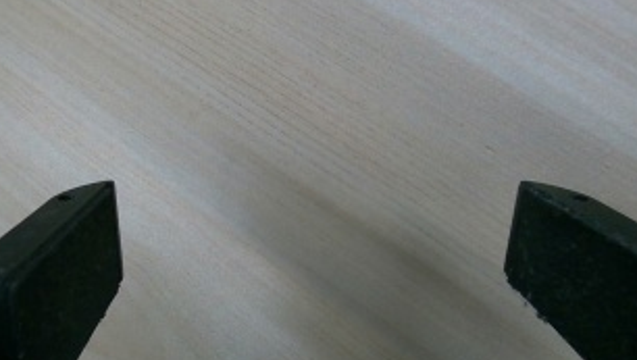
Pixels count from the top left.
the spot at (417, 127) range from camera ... 133 millimeters.
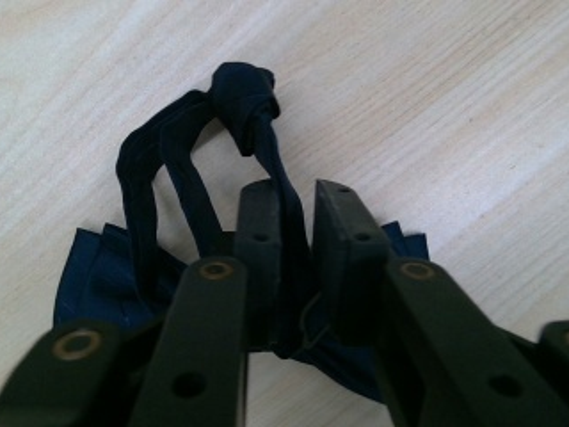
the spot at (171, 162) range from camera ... 105 millimeters.
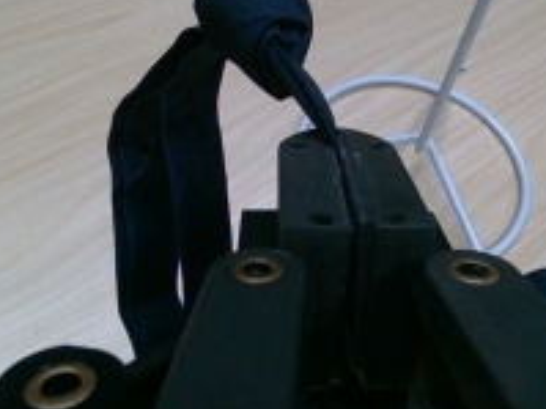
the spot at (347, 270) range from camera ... 87 millimeters.
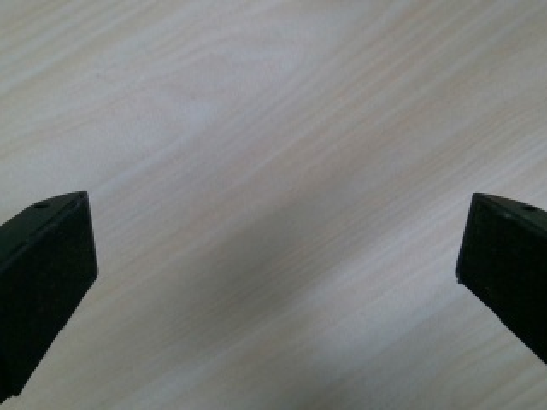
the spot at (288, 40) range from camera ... 168 millimeters.
